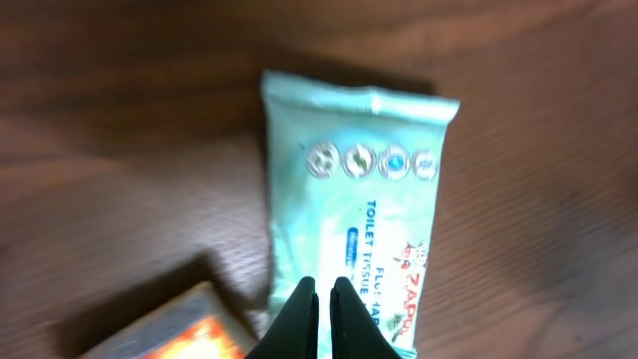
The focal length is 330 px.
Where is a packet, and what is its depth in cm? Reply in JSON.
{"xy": [355, 136], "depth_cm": 12.6}
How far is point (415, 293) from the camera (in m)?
0.144
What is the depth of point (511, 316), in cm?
21.0
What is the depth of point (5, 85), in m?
0.112
